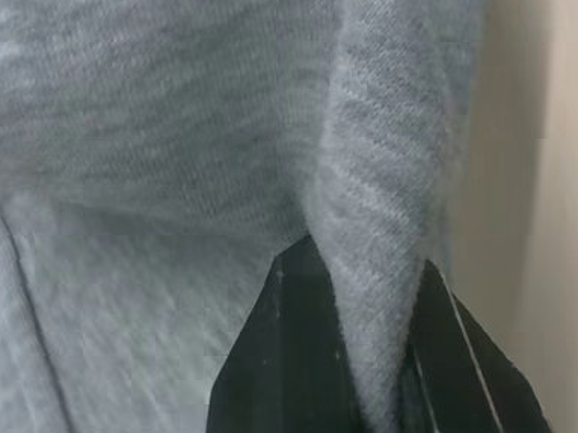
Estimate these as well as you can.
**Please tell me the depth of the spot at pixel (356, 397) as seen from the camera.**
about 6.1 cm

**What is the Euclidean distance between the spot at pixel (245, 343) and the spot at pixel (352, 95)?**
about 3.1 cm

**Quick one: depth of the spot at pixel (302, 44)?**
about 7.8 cm

**Determine the distance from the spot at pixel (541, 104) to the spot at pixel (387, 201).**
about 7.3 cm

**how far between the spot at pixel (302, 44) and the spot at pixel (356, 397)**
about 4.5 cm

**By what amount is the spot at pixel (541, 104) deeper than the spot at pixel (421, 162)?**
about 5.6 cm

**What's the range from the camera to the spot at pixel (387, 201)?**
about 6.6 cm

**Where along the depth axis is the spot at pixel (245, 343), counting from the camera?**
about 6.6 cm

